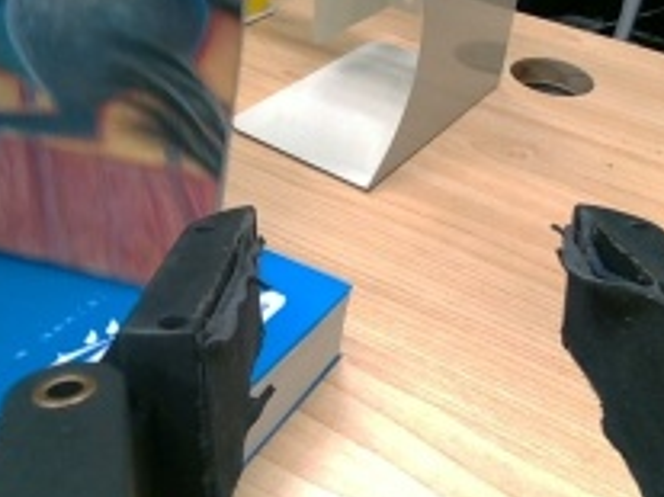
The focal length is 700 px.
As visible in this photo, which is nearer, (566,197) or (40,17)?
(40,17)

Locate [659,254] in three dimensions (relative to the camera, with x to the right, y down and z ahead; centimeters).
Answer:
(3.9, 0.1, 8.2)

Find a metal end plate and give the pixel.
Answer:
(399, 65)

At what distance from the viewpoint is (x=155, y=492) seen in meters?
0.073

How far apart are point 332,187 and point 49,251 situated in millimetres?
131

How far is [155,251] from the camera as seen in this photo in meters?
0.202

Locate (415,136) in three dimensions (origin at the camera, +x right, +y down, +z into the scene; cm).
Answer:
(3.9, -5.2, 31.9)

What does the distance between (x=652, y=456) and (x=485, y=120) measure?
0.985 ft

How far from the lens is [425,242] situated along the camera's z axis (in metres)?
0.281

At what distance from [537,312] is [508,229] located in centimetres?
4.8

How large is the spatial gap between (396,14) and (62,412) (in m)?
0.438

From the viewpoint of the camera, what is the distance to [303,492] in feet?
0.647

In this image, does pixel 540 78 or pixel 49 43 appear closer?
pixel 49 43

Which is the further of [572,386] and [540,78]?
[540,78]

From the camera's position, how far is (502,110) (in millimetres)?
369

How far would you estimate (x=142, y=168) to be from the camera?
0.193 m

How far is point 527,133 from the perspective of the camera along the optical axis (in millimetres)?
351

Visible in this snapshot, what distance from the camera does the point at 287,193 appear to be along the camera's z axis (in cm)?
29.9
